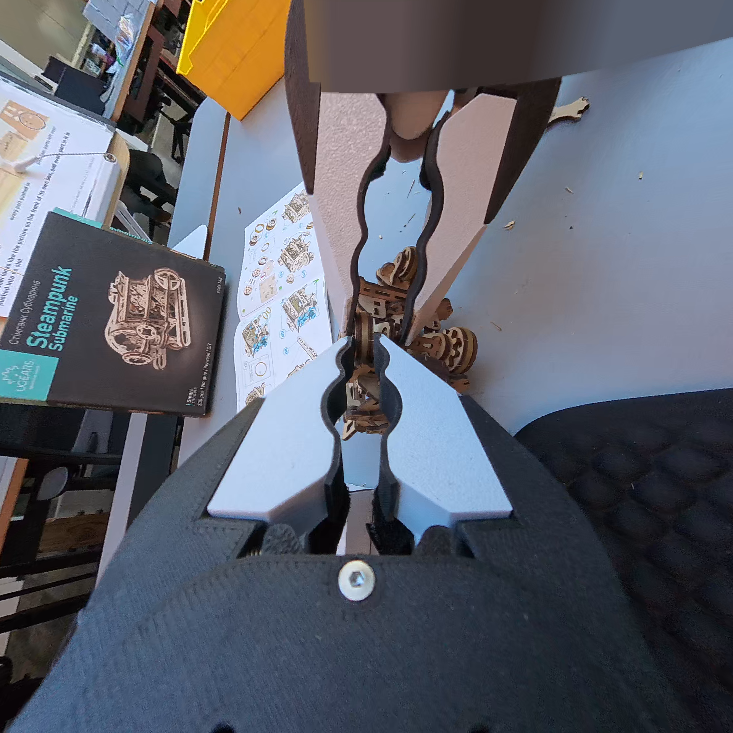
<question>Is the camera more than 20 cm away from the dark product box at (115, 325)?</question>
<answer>yes</answer>
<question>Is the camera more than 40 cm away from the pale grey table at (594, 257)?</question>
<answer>no</answer>
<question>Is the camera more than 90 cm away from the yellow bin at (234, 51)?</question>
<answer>no</answer>
